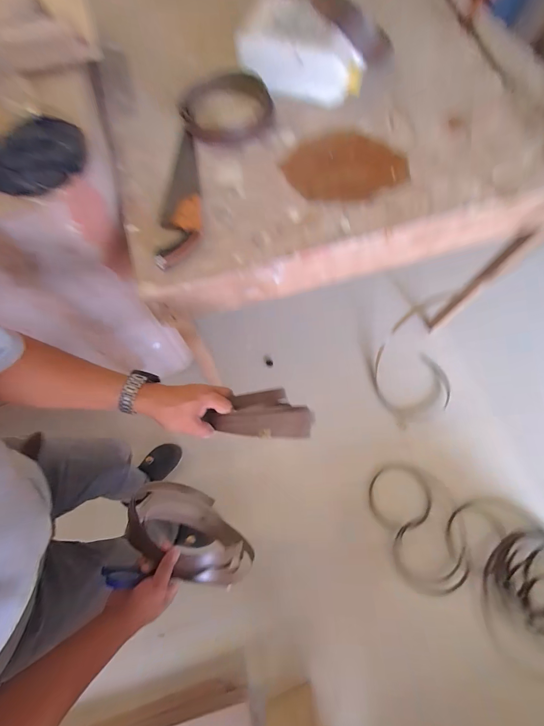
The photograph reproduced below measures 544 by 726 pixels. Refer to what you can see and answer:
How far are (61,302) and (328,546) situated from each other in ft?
3.411

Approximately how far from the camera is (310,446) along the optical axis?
119.7 centimetres

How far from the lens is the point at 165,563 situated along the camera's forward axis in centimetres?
50.1

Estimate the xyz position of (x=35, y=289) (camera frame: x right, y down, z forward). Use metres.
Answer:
(-0.504, -0.155, 0.651)

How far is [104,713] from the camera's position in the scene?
0.922 meters

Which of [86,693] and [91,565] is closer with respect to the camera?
[91,565]

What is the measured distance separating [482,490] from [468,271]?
0.798 metres

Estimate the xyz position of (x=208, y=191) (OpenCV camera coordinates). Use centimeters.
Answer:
(-12.7, -34.1, 61.5)

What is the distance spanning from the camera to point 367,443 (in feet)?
3.993

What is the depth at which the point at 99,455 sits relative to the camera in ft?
2.274

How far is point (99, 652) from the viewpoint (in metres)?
0.407

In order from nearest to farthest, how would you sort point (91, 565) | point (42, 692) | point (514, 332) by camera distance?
point (42, 692), point (91, 565), point (514, 332)

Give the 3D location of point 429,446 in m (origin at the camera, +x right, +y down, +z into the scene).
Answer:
(0.609, 0.323, 1.211)

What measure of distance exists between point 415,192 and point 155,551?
0.812 metres

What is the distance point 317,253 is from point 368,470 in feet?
2.962

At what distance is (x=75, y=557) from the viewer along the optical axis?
22.82 inches

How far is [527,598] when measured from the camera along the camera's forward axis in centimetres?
105.0

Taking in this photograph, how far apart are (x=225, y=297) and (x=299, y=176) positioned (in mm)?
294

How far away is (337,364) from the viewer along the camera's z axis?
1214 mm

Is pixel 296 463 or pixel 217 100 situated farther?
pixel 296 463

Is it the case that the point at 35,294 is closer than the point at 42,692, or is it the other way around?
the point at 42,692

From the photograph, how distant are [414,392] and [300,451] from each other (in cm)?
53.5

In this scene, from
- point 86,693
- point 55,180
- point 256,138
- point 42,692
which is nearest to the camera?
point 42,692
